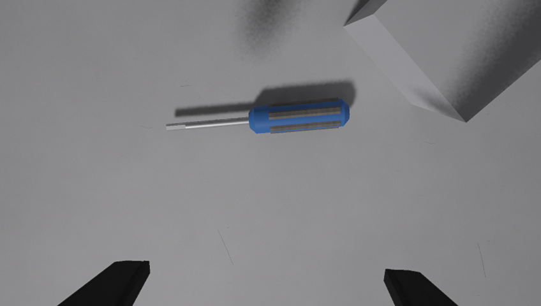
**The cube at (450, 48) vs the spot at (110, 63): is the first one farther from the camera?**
no

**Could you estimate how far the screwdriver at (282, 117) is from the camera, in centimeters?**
17 centimeters

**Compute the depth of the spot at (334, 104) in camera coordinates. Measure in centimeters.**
17 centimeters

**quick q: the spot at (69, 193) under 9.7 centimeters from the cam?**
no

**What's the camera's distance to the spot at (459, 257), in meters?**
0.20 meters

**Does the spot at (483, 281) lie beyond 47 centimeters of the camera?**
no

